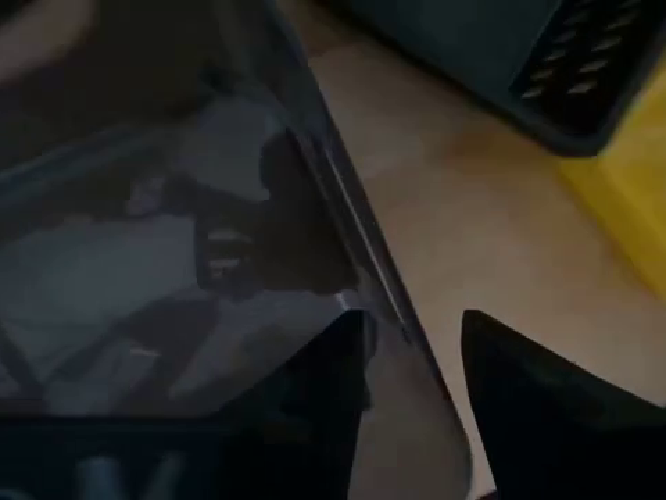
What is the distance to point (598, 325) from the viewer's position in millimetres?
182

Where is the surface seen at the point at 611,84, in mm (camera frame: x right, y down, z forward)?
(74, -44, 113)

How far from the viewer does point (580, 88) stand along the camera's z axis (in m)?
0.12

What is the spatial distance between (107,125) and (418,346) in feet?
0.45

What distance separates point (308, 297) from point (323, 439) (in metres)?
0.11

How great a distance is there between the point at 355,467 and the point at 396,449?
0.062 ft

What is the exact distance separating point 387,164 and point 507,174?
46 millimetres

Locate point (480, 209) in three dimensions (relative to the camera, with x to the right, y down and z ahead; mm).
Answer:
(57, -16, 169)

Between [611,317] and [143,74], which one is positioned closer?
[143,74]

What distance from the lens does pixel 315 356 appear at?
78 mm

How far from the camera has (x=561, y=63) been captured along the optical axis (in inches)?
5.34

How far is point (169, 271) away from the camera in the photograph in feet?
0.56

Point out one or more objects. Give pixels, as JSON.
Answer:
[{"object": "smoky grey see-through basket", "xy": [139, 278]}]

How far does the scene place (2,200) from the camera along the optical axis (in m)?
0.16

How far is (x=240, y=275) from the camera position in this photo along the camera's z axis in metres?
0.17

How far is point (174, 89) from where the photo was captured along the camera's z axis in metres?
0.15

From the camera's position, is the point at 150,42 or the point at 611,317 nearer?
the point at 150,42

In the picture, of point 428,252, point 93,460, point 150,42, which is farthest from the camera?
point 428,252
